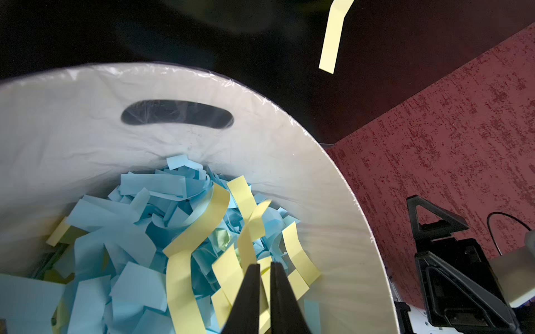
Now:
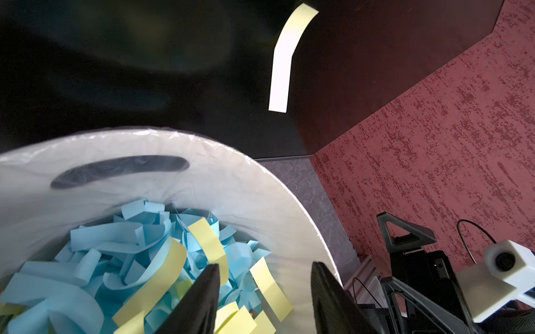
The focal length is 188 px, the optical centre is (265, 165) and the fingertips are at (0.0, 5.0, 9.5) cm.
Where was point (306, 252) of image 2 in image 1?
[339, 219]
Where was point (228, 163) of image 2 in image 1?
[270, 123]
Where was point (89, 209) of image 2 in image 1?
[140, 155]
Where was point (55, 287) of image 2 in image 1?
[111, 219]
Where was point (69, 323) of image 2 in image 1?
[121, 251]
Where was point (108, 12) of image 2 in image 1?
out of view
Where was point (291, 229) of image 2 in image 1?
[324, 197]
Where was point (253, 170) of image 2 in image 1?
[294, 132]
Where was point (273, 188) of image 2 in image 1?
[311, 153]
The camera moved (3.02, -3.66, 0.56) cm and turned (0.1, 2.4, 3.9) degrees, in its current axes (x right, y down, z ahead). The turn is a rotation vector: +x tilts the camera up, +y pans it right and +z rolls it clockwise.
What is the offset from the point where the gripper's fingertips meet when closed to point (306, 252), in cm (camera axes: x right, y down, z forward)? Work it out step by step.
Same point in image 1: (339, 219)
Lens distortion: small
With the camera's turn undone = (339, 219) rotated by (-0.1, -2.4, -3.9) degrees = (334, 214)
Parallax in y = 214 - 252 = -38 px
Pixels from centre = 214 - 165 = 49 px
Depth = (focal length · move down - pixels from centre · move ahead) / parallax = (188 · (-3.66) - 49 · 0.56) / (-38) = (-688.08 - 27.44) / (-38) = -715.52 / (-38) = 18.8 cm
Right of the camera ≈ 4.1 cm
Down from the camera ≈ 8.2 cm
From the fingertips = (right, down, depth) - fingertips = (4.1, 8.2, 18.8) - (0.0, 5.0, 9.5) = (4.1, 3.2, 9.3) cm
Between the fingers? no
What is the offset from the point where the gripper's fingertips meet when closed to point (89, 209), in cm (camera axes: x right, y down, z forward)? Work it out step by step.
Same point in image 1: (140, 155)
Lens distortion: small, but non-square pixels can throw off triangulation
Depth by eye ≈ 16.3 cm
Right of the camera ≈ -15.3 cm
Down from the camera ≈ 3.6 cm
From the fingertips = (right, down, depth) - fingertips = (-15.3, 3.6, 16.3) - (0.0, 5.0, 9.5) = (-15.3, -1.4, 6.8) cm
Between the fingers? no
